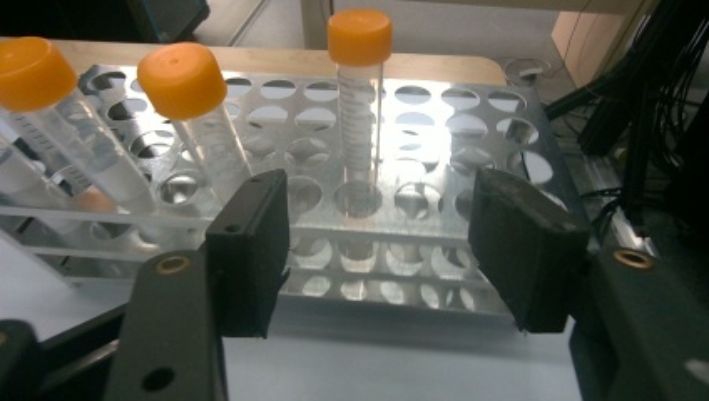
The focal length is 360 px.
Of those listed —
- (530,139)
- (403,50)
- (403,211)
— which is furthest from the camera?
(403,50)

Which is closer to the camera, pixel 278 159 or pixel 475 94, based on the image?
pixel 278 159

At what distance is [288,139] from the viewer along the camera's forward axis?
0.529 feet

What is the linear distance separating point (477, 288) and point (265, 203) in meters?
0.112

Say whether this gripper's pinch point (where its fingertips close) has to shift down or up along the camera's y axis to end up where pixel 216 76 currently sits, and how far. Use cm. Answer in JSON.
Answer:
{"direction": "up", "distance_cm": 4.0}

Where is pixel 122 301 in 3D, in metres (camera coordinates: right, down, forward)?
(-0.121, 0.053, 0.190)

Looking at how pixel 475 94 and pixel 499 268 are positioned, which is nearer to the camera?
pixel 499 268

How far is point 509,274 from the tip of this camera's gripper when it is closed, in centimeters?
4.1

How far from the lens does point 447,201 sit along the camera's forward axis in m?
0.141

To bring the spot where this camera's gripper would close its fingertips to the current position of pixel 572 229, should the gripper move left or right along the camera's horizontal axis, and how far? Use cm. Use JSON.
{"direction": "right", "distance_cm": 3.3}

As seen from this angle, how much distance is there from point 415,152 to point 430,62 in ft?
0.879

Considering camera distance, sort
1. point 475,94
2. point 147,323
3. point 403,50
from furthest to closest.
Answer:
1. point 403,50
2. point 475,94
3. point 147,323

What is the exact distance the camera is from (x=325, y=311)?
7.29 inches

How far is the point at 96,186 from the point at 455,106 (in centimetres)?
16.1

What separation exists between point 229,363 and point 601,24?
1.643 metres

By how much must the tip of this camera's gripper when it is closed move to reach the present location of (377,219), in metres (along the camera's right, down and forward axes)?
(0.000, 0.001, 0.023)

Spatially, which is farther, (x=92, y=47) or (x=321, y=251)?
(x=92, y=47)

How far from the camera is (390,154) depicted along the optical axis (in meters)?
0.157

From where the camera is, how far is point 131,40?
1332mm

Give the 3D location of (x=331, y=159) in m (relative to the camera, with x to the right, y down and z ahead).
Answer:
(-0.009, -0.017, 0.154)

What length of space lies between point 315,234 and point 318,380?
0.075m

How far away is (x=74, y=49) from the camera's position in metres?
0.407

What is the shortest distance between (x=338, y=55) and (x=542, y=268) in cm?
8.6

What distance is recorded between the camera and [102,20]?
123.9 centimetres

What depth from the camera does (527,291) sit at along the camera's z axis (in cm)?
7.7

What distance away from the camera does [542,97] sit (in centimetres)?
150.0

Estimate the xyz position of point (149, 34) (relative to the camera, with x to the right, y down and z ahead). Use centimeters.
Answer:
(-78.9, -64.2, 139.3)
